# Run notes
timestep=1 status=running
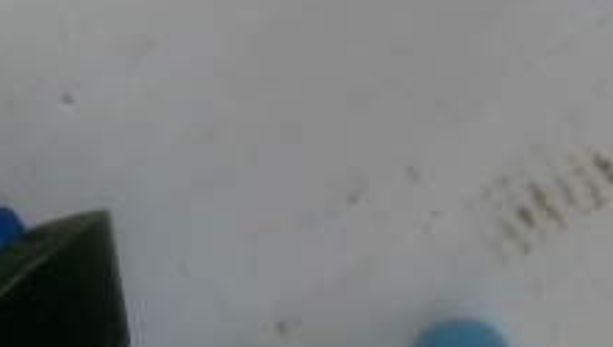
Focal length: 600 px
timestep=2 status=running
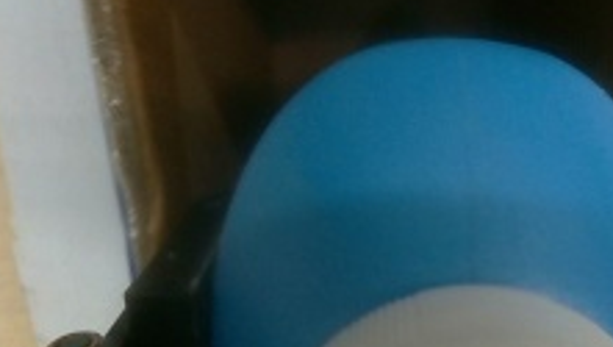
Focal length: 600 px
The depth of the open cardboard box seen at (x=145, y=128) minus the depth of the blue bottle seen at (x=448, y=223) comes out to 38 mm.
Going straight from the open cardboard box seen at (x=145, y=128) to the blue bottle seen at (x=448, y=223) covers 59 mm.
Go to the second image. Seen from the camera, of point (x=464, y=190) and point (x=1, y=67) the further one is point (x=1, y=67).
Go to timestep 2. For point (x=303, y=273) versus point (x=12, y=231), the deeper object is point (x=12, y=231).
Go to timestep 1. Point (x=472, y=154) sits 293 mm from the camera.
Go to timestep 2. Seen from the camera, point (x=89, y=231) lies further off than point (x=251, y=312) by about 219 mm.
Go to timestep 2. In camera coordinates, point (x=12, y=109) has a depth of 284 mm.
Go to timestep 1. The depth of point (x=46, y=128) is 313 mm.
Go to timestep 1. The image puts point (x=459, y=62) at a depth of 290 mm.
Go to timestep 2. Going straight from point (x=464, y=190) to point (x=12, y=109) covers 263 mm.
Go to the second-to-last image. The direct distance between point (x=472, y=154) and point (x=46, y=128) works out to 212 mm.
